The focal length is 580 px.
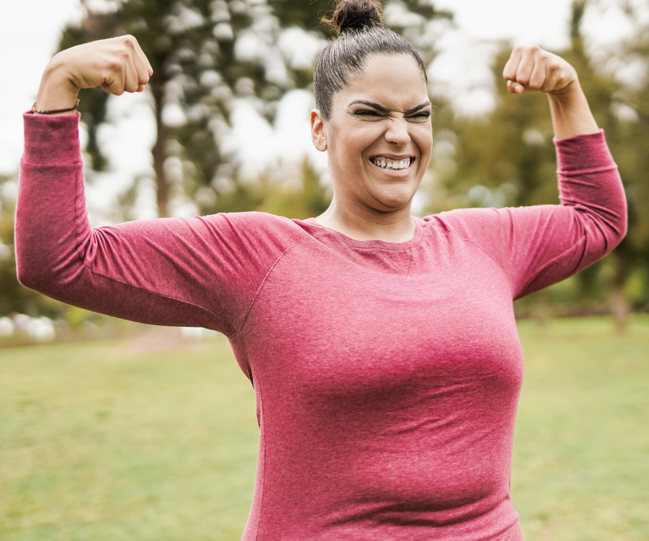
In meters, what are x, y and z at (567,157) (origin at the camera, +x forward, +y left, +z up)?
(1.72, -0.72, 0.34)

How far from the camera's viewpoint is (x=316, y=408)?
3.88ft

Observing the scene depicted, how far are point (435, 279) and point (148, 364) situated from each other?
36.5ft

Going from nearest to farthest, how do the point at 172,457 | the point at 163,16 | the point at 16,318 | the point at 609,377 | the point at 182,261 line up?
the point at 182,261 → the point at 172,457 → the point at 609,377 → the point at 163,16 → the point at 16,318

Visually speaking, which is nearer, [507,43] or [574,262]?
[574,262]

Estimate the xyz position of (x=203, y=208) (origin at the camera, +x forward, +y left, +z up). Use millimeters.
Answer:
(20938, 4387, 2257)

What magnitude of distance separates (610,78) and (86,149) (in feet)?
41.8

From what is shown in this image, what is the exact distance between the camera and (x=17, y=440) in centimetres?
629

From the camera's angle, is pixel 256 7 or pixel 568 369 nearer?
pixel 568 369

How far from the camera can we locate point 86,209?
1.12 meters

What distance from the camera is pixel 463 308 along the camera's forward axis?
130 cm

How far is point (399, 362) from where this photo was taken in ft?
3.91

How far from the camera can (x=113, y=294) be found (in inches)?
45.5

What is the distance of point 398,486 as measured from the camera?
1182 millimetres

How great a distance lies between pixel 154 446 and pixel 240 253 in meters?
5.47

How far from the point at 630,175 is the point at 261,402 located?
14.9 metres

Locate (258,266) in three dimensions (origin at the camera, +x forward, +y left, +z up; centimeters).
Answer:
(124, 14, 1)

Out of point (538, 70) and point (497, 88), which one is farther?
point (497, 88)

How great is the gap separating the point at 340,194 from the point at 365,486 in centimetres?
70

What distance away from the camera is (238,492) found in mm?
4773

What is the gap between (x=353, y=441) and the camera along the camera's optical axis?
1.19m

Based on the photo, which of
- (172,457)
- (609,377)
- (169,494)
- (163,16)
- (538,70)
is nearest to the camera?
(538,70)

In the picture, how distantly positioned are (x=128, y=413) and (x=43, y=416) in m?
1.02
